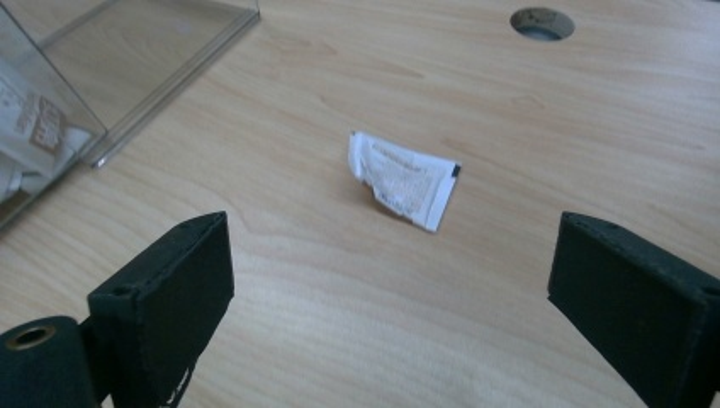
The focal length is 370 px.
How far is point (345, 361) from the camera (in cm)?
16.2
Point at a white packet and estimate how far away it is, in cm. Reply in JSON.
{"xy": [411, 177], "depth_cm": 21.0}
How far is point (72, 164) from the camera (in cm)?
22.5
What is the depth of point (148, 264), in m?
0.067
